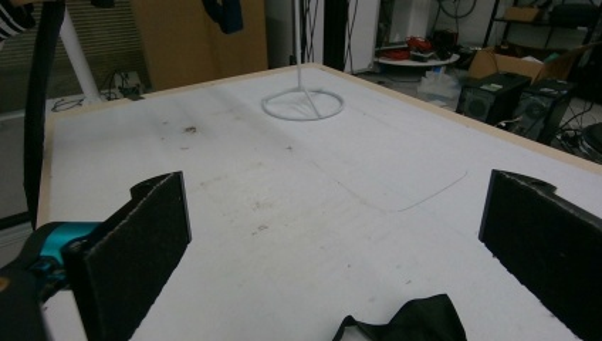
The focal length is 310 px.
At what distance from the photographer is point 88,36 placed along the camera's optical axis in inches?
76.80

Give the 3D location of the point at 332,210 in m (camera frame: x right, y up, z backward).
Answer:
(0.030, -0.038, -0.292)

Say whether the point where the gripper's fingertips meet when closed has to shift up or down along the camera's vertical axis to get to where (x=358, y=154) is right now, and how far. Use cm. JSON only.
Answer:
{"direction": "up", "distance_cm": 2.9}

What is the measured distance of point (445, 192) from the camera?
0.31m

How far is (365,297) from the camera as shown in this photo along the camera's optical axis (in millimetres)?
215

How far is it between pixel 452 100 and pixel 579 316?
9.126 feet

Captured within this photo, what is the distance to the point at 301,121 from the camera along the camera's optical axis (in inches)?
18.40

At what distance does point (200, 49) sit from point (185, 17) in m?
0.18

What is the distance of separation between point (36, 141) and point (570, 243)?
45.6 cm

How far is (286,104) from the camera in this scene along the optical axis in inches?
20.72

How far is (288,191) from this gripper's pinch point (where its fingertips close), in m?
0.21

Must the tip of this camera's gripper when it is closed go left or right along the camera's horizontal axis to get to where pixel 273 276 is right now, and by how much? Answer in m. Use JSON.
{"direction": "left", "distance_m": 0.030}

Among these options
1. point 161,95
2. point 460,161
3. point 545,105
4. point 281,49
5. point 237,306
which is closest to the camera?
point 237,306

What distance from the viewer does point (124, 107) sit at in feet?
1.73

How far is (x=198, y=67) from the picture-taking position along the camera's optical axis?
190.7 cm

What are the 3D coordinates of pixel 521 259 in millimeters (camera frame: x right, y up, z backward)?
(56, -22, -77)

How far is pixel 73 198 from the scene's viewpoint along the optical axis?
0.32m

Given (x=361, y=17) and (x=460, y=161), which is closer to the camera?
(x=460, y=161)

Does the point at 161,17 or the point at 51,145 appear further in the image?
the point at 161,17

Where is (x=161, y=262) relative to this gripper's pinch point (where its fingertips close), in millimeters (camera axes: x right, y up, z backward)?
(-42, -13, 40)

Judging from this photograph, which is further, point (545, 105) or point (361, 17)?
point (361, 17)

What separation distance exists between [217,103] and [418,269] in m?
0.43

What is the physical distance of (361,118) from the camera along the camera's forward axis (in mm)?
474

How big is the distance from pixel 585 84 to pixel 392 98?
2627 mm

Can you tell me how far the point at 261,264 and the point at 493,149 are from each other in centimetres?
32.4

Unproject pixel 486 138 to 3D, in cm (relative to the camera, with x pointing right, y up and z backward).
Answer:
(24.8, 4.3, -41.0)

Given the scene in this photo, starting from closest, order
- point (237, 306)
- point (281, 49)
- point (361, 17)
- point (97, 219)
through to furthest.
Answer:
point (237, 306) < point (97, 219) < point (281, 49) < point (361, 17)
